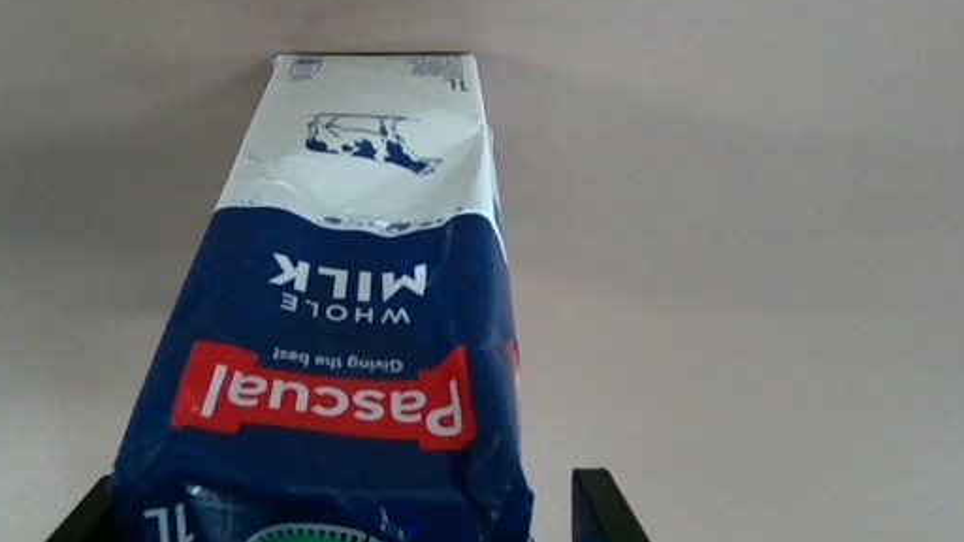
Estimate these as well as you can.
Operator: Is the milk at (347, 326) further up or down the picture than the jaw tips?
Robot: In the picture, the milk at (347, 326) appears further up.
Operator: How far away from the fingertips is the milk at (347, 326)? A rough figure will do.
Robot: It's 4 cm.
